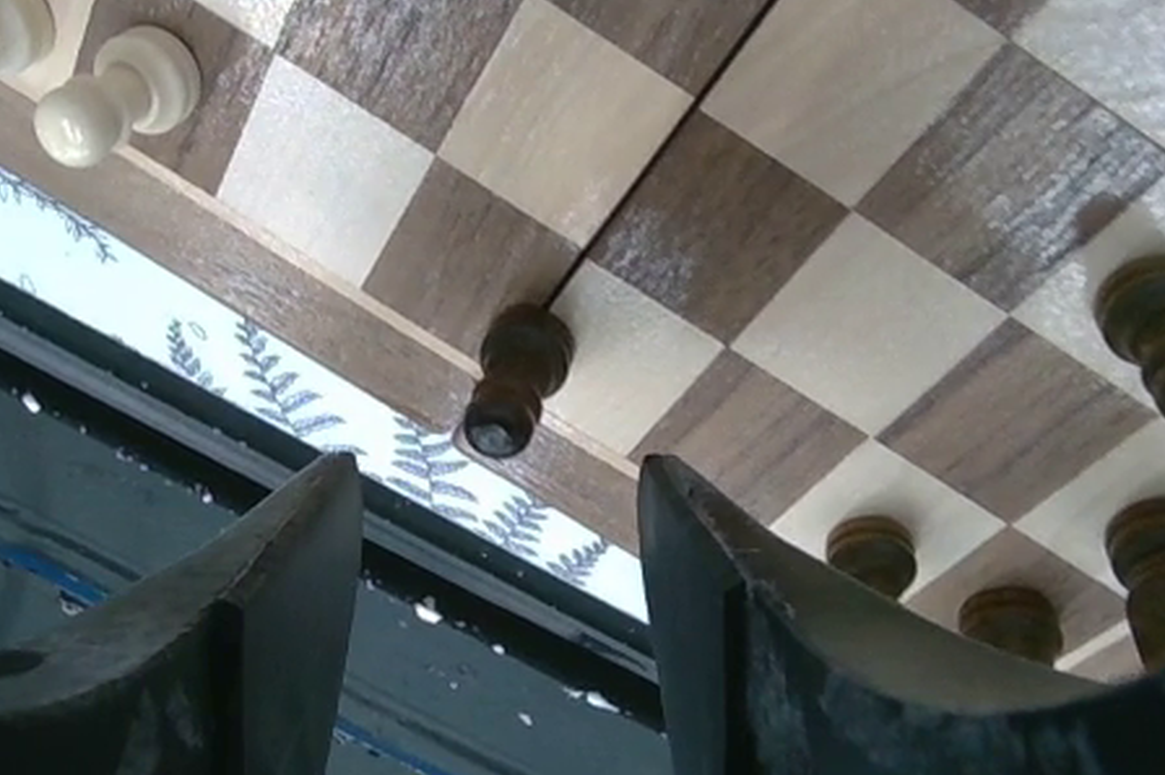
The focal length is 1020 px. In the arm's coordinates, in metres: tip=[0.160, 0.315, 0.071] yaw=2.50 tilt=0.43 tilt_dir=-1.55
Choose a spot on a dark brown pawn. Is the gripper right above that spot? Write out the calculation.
Dark brown pawn: pixel (526, 347)
Where the gripper would land: (509, 448)
Gap right in the picture ≈ -0.001 m
Gap up in the picture ≈ 0.008 m
Picture right, in the arm's axes = (cos(yaw), sin(yaw)) = (cos(2.50), sin(2.50)) = (-0.801, 0.598)
Picture up, in the arm's axes = (-sin(yaw), cos(yaw)) = (-0.598, -0.801)
Move = gap right × picture right + gap up × picture up = -0.001 × (-0.801, 0.598) + 0.008 × (-0.598, -0.801) = (-0.004, -0.007) m
New position = tip + move = (0.160, 0.315) + (-0.004, -0.007) = (0.156, 0.308) m
Length of the move = √((-0.004)² + (-0.007)²) = 0.008 m
Lined up (within 0.02 m)? 0.008 < 0.02, so yes
